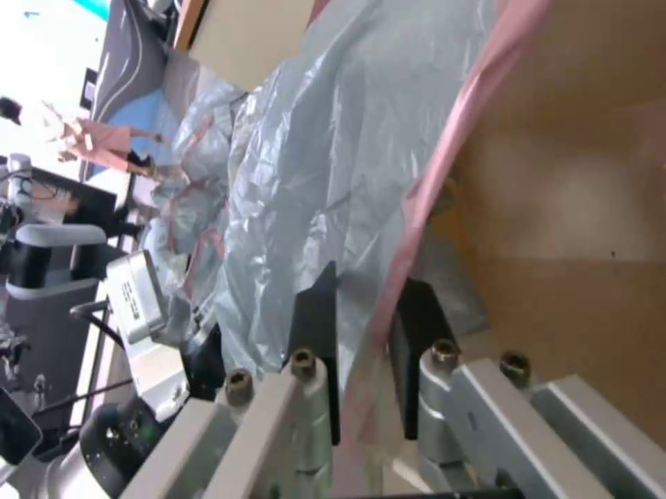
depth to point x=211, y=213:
1053 millimetres
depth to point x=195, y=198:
1054 millimetres
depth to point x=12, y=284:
1366 millimetres
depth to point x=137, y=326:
307 millimetres
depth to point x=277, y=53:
443 millimetres
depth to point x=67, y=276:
1787 millimetres
